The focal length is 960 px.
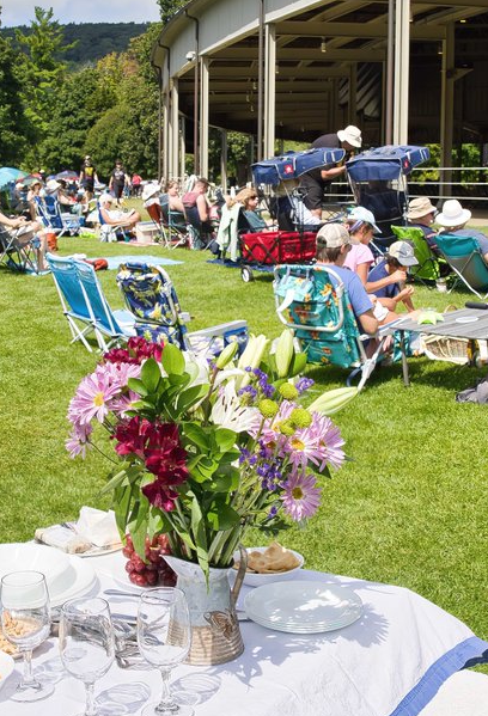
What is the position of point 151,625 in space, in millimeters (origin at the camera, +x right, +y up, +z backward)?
(-185, -524, -2000)

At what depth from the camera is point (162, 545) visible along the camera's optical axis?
6.86ft

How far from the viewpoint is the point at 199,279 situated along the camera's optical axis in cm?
1287

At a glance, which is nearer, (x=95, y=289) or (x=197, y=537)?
(x=197, y=537)

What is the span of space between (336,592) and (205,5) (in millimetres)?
28415

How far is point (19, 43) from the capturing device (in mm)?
69173

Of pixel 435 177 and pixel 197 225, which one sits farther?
pixel 435 177

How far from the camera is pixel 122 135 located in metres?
52.6

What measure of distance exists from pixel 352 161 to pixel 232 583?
34.6ft

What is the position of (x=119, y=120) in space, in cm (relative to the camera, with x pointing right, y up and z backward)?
(-729, 1380, -5420)

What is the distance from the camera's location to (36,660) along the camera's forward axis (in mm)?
1921

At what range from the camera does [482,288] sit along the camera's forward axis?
9414 mm

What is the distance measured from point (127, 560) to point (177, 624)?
0.33m

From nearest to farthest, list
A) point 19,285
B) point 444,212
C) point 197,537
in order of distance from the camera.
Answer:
point 197,537
point 444,212
point 19,285

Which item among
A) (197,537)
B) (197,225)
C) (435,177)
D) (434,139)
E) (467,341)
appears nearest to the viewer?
(197,537)

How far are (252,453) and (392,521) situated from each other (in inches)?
122

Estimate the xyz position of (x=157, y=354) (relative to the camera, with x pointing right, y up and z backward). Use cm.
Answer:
(-17, 1, -193)

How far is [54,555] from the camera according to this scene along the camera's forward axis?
7.69 feet

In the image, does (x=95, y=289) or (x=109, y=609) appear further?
(x=95, y=289)

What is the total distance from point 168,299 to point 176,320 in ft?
0.66

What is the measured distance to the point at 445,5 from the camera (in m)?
21.0

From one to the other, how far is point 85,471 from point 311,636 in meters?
3.91

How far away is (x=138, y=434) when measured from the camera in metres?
1.88
